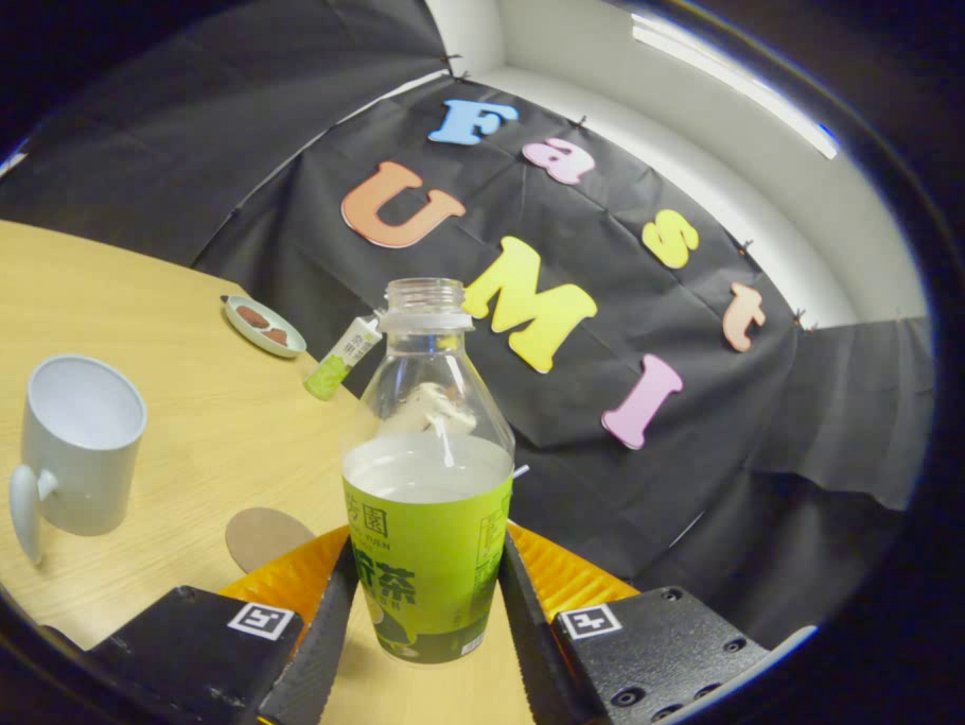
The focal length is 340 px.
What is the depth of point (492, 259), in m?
0.817
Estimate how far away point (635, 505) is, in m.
0.758
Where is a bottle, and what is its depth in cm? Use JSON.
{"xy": [430, 436], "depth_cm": 10.4}
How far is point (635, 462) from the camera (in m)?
0.772
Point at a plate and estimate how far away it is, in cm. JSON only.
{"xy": [293, 348], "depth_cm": 66.7}
